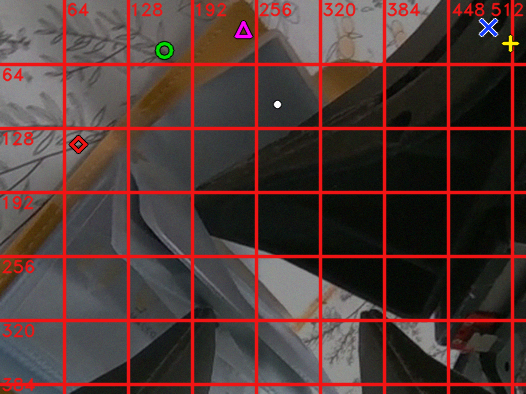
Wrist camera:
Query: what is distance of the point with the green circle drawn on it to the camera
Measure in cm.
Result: 19.9 cm, roughly.
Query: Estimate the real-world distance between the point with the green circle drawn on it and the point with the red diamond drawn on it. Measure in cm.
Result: The distance is about 4.7 cm.
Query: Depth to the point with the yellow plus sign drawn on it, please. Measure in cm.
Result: The camera is 10.7 cm from the point with the yellow plus sign drawn on it.
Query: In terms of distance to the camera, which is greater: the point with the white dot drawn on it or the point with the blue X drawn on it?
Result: I'd go with the point with the white dot drawn on it.
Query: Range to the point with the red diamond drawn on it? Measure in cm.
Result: Its depth is about 17.5 cm.
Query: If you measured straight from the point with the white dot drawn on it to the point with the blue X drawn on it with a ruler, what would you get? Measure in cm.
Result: Best guess: 10.9 cm.
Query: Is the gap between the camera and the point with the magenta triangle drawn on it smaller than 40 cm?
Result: Yes.
